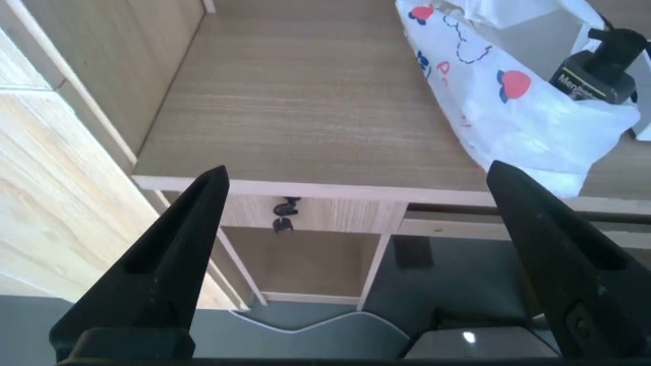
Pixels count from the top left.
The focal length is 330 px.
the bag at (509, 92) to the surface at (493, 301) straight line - 35 inches.
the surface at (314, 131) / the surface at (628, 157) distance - 15 inches.
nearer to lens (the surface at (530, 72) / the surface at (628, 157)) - The surface at (530, 72).
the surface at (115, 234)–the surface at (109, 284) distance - 21 inches.
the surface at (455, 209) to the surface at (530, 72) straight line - 8 inches.
